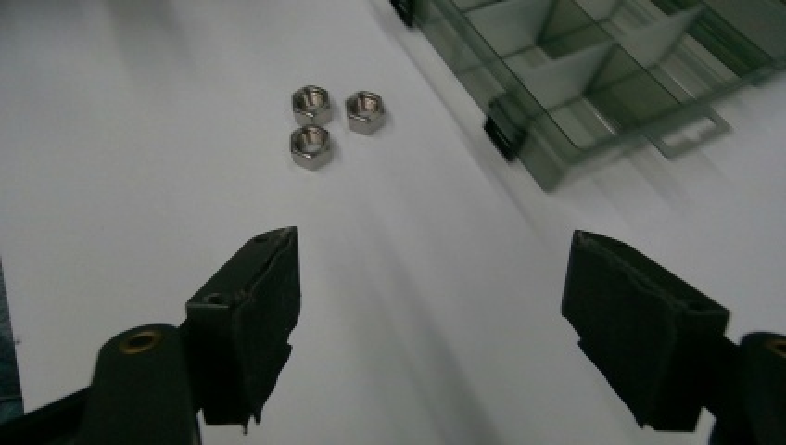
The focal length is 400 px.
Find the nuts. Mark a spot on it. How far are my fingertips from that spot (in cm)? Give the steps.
Where the fingertips would meet: at (424, 245), depth ~ 11.2 cm
Nuts: at (325, 121), depth ~ 23.0 cm
Forward = object depth - fingertip depth = 23.0 - 11.2 = 11.8 cm
Right of the fingertips ~ -4.7 cm
Down from the fingertips ~ -6.4 cm
Straight-line distance = sqrt(forward**2 + right**2 + down**2) = sqrt(11.8**2 + (-4.7)**2 + (-6.4)**2) = 14.2 cm
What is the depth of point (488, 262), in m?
0.197
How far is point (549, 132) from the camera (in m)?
0.186
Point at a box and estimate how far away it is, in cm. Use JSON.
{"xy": [595, 84], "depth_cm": 23.0}
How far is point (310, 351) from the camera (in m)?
0.180
